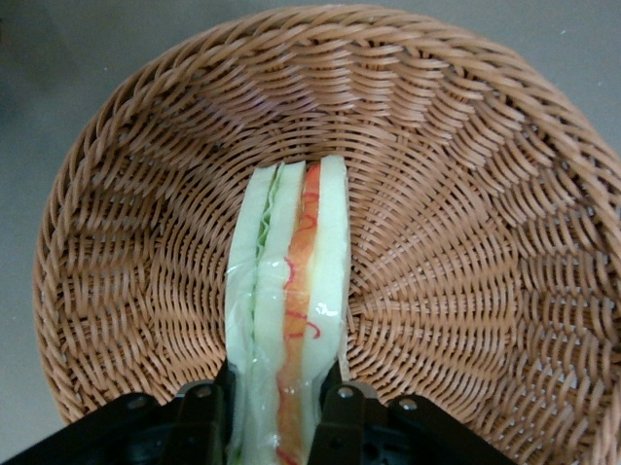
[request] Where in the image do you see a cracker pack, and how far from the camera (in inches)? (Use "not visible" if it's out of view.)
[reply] not visible
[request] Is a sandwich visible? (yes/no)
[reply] yes
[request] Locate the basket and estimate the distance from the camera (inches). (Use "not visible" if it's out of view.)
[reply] (466,194), 7.9 inches
